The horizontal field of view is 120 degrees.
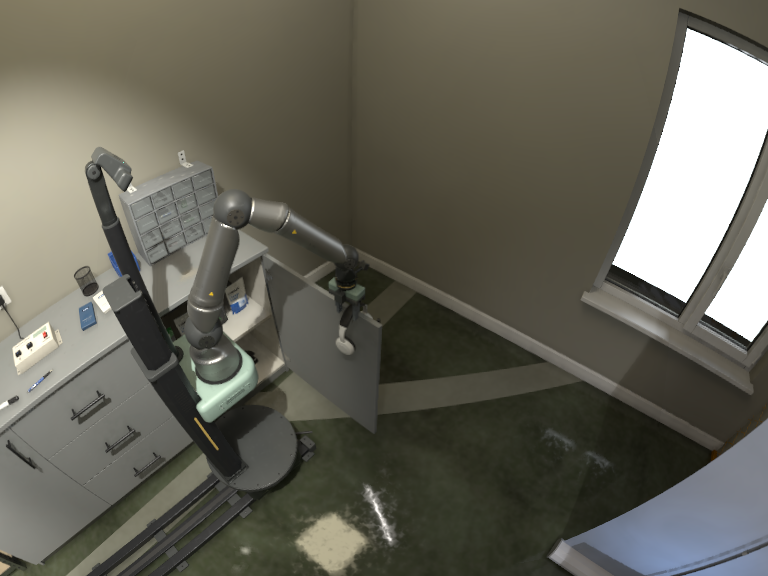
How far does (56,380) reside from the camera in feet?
2.779

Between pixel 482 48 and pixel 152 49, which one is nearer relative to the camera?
pixel 152 49

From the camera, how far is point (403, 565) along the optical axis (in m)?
1.227

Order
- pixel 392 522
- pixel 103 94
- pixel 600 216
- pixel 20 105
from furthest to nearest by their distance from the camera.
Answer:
pixel 600 216
pixel 392 522
pixel 103 94
pixel 20 105

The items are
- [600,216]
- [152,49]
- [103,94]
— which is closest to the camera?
[103,94]

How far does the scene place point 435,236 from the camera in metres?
2.233

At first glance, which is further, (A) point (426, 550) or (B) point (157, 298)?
(A) point (426, 550)

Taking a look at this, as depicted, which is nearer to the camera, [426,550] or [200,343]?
[200,343]

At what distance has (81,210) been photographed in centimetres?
110.4

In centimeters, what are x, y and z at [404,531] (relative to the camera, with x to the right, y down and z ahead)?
(8.9, 106.2, 134.9)

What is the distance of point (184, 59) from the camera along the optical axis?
1168mm

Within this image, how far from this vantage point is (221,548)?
1.206m

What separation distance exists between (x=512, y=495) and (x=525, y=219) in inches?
54.49

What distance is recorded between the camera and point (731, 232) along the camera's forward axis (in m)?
1.127

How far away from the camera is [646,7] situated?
0.871m

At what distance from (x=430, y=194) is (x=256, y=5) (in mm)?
1417

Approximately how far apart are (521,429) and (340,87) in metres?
2.199

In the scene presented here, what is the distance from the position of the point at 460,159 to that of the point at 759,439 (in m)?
1.784

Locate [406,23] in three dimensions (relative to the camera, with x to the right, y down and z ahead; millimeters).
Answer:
(119, -1395, 1576)

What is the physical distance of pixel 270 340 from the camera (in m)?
1.899

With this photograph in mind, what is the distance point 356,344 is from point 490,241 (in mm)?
1084

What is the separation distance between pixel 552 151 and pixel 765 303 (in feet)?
9.923

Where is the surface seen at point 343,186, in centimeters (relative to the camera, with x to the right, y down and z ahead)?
(-27.5, -68.9, 240.7)
